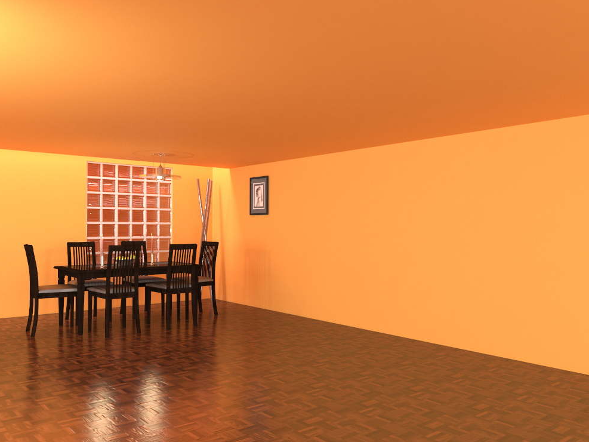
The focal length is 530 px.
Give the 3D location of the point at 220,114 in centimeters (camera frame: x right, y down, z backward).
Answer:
(-50, -71, -355)

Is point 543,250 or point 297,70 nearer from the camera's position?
point 297,70

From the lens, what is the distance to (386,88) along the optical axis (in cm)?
285

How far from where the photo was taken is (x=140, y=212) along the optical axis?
6521 millimetres

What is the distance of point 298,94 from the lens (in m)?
3.00

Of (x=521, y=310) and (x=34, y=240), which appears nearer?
(x=521, y=310)

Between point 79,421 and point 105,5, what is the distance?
1.95 meters

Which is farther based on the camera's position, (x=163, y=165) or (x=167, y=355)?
(x=163, y=165)

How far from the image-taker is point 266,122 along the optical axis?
379cm

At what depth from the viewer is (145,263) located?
5.62 m

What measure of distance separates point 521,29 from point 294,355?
9.03 ft

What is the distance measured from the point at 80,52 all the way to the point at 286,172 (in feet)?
12.3

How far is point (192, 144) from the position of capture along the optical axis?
4815 millimetres

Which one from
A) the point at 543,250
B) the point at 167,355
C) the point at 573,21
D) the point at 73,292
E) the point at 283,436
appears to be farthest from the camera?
the point at 73,292

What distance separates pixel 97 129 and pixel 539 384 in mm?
3582

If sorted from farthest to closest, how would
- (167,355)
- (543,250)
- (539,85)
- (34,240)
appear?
(34,240) > (167,355) > (543,250) > (539,85)

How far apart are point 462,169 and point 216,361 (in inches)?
94.6

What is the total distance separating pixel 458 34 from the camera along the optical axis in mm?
2063

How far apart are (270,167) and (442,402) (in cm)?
379

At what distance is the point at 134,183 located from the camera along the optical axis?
255 inches

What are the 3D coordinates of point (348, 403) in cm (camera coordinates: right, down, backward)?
(30, 100, -290)

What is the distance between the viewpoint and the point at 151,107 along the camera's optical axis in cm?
334

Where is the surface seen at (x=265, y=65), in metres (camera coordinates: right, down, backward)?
(-0.14, -0.72, -2.46)
